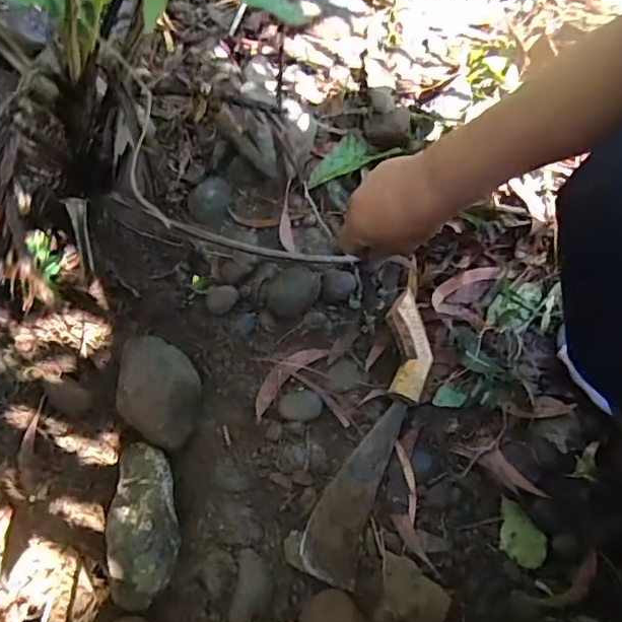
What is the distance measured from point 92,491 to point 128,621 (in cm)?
11.8

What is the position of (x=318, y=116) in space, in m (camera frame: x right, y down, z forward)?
(0.009, -0.250, 0.723)

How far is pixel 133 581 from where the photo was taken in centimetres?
46.7

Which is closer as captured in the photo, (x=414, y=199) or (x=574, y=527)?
(x=414, y=199)

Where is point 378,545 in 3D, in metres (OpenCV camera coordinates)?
(0.064, 0.221, 0.549)

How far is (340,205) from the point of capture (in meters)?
0.681

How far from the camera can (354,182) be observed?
68.7 cm

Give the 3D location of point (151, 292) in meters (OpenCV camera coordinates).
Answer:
(-0.181, -0.021, 0.640)

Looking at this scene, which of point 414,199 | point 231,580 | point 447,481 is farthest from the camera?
point 447,481

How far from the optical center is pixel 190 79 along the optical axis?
2.414 feet

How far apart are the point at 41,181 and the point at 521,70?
1.871ft

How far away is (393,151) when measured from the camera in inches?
27.51

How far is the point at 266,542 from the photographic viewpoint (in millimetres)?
547

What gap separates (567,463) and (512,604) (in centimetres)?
13.7

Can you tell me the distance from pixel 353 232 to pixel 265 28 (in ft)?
1.398

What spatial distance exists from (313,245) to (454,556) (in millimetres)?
359

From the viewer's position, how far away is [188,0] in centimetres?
79.8

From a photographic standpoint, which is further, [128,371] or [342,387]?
[342,387]

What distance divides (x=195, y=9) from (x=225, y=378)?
545 mm

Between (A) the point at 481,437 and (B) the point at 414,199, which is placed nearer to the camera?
(B) the point at 414,199

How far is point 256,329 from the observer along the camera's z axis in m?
0.623

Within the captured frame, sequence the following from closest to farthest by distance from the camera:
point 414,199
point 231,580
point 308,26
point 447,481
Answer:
point 414,199
point 231,580
point 447,481
point 308,26

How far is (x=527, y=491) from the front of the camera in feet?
1.825
